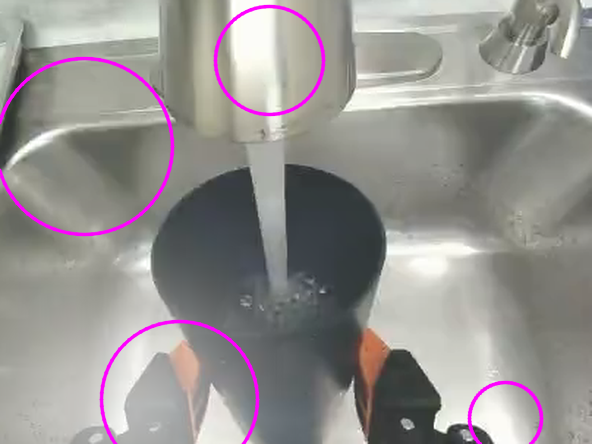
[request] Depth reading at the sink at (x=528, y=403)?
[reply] In this image, the depth of the sink at (x=528, y=403) is roughly 0.364m.
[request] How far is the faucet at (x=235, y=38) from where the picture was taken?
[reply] The faucet at (x=235, y=38) lies at roughly 0.082m from the camera.
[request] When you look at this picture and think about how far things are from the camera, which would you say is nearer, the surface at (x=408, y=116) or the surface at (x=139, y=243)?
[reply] Of the two, the surface at (x=408, y=116) and the surface at (x=139, y=243), the one nearest the camera is the surface at (x=408, y=116).
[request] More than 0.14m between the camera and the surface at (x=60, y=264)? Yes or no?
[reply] Yes
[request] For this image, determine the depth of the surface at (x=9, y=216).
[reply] The range from the camera to the surface at (x=9, y=216) is 0.286m.
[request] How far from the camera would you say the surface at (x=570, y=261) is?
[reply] From the lens, the surface at (x=570, y=261) is about 0.342m away.
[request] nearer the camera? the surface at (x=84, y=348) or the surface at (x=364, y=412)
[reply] From the camera's viewpoint, the closer of the surface at (x=84, y=348) and the surface at (x=364, y=412) is the surface at (x=364, y=412).
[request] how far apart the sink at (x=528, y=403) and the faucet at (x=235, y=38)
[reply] distance from the sink at (x=528, y=403) to the faucet at (x=235, y=38) is roughly 0.454m
